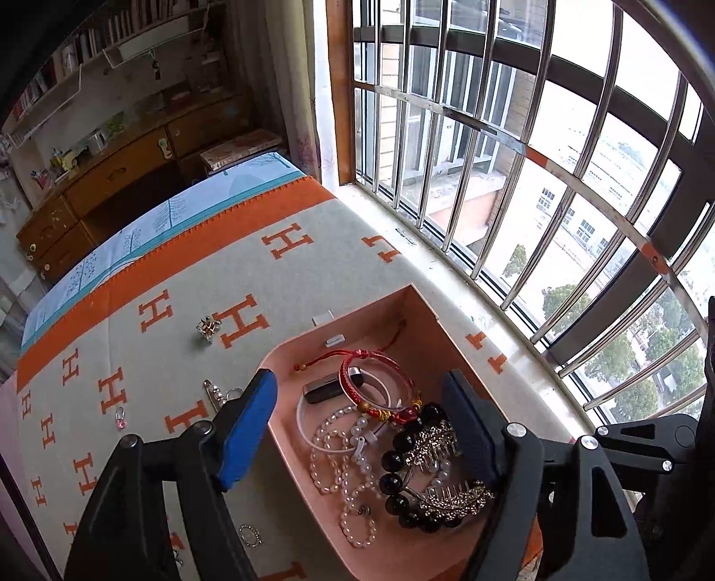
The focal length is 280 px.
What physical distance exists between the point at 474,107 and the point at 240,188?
483mm

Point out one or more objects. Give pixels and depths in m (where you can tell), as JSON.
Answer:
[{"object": "pearl pin", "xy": [219, 396], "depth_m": 0.195}, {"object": "pink pendant", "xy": [119, 418]}, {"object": "pink tray", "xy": [358, 320], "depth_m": 0.196}, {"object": "white-band watch", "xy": [322, 391]}, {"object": "red cord bracelet", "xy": [380, 385]}, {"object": "ring", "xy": [250, 534]}]

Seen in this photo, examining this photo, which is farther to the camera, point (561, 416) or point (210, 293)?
point (561, 416)

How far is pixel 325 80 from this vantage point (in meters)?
0.500

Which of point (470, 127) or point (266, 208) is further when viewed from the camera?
point (470, 127)

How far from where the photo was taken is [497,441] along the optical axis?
0.217ft

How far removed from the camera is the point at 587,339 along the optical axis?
17.24 inches

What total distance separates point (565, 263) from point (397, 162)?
0.540 metres

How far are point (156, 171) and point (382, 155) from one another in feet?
2.847

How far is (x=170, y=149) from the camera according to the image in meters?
0.719

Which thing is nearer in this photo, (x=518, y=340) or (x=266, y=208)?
(x=266, y=208)

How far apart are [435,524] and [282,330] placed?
0.197 metres

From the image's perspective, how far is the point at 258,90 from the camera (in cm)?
74.6

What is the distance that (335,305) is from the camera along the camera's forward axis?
0.811ft

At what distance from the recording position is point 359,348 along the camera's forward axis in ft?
0.709

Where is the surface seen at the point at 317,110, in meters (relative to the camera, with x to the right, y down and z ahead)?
(-0.091, -0.465, 0.541)

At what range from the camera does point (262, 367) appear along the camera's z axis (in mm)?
166

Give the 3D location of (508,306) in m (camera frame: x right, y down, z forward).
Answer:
(0.385, 0.009, 0.618)
